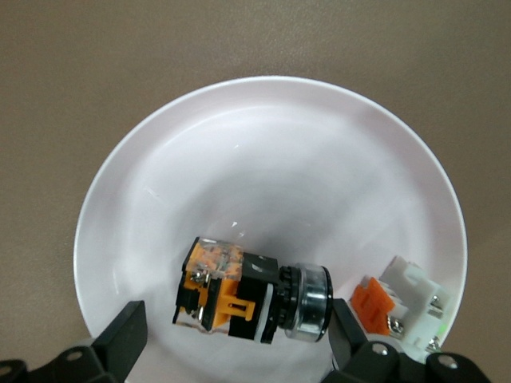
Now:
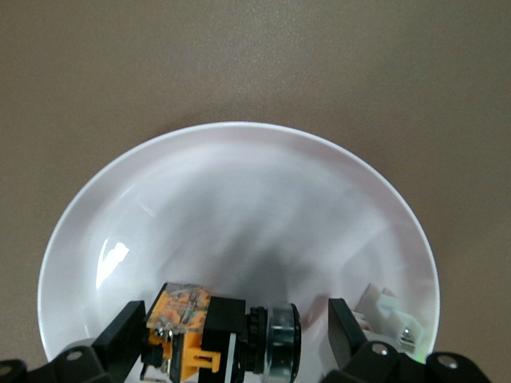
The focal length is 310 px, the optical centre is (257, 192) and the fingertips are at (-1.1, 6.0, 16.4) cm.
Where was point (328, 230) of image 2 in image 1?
[361, 199]
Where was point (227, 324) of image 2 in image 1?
[262, 276]
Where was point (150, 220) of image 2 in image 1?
[187, 175]
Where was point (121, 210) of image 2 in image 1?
[162, 161]
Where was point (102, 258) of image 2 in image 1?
[139, 209]
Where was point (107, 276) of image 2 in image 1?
[141, 228]
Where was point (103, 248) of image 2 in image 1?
[140, 199]
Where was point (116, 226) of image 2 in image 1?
[154, 176]
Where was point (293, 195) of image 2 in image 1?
[330, 160]
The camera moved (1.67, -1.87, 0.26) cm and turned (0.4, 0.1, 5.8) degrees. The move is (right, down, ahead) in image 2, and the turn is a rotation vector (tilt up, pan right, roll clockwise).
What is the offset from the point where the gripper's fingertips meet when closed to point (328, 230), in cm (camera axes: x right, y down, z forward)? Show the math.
In image 1: (361, 199)
Lens distortion: small
Without the rotation = (361, 199) rotated by (-0.4, -0.1, -5.8) degrees = (361, 191)
Shift in y = 191 - 230 = -39 px
Pixels from centre = 191 - 192 = -1 px
Depth = (focal length · move down - pixels from centre · move ahead) / shift = (310 · (-1.87) - (-1) · 0.26) / (-39) = (-579.7 - (-0.26)) / (-39) = -579.44 / (-39) = 14.9 cm
Right of the camera = (x - centre x) · depth / focal length = (328 - 257) · 14.9 / 310 = 3.4 cm
Down from the camera = (y - centre y) · depth / focal length = (230 - 192) · 14.9 / 310 = 1.8 cm
From the fingertips = (right, down, depth) - fingertips = (3.4, 1.8, 14.9) - (-1.1, 6.0, 16.4) = (4.5, -4.2, -1.5) cm
Is that point where the fingertips would close? no
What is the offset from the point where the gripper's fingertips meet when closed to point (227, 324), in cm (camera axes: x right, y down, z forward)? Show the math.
In image 1: (262, 276)
Lens distortion: small
Without the rotation = (262, 276) rotated by (-0.4, -0.1, -5.8) degrees = (270, 277)
Shift in y = 277 - 324 = -47 px
Pixels from centre = 277 - 192 = 85 px
Depth = (focal length · move down - pixels from centre · move ahead) / shift = (310 · (-1.87) - 85 · 0.26) / (-47) = (-579.7 - 22.1) / (-47) = -601.8 / (-47) = 12.8 cm
Right of the camera = (x - centre x) · depth / focal length = (227 - 257) · 12.8 / 310 = -1.2 cm
Down from the camera = (y - centre y) · depth / focal length = (324 - 192) · 12.8 / 310 = 5.5 cm
From the fingertips = (right, down, depth) - fingertips = (-1.2, 5.5, 12.8) - (-1.1, 6.0, 16.4) = (-0.1, -0.5, -3.6) cm
Is that point where the fingertips would close? maybe
